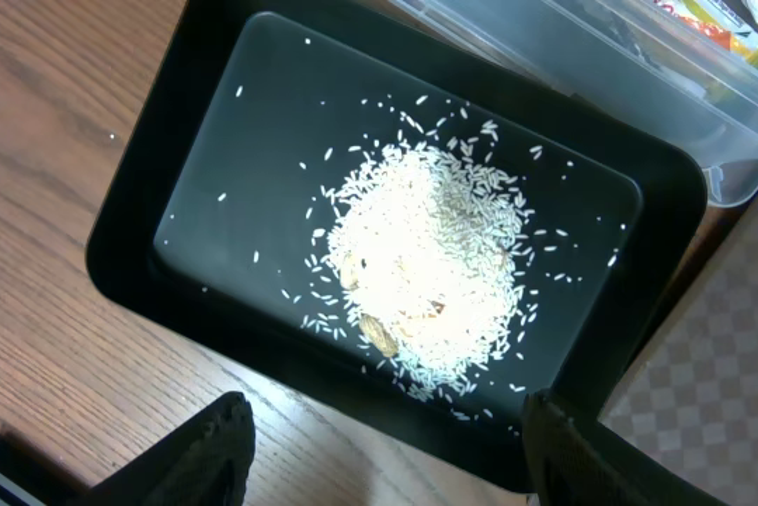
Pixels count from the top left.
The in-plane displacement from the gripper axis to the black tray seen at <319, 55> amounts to 4 cm left and 6 cm up.
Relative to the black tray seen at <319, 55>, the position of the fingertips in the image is lower.
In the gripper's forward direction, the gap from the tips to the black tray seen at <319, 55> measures 21 cm.
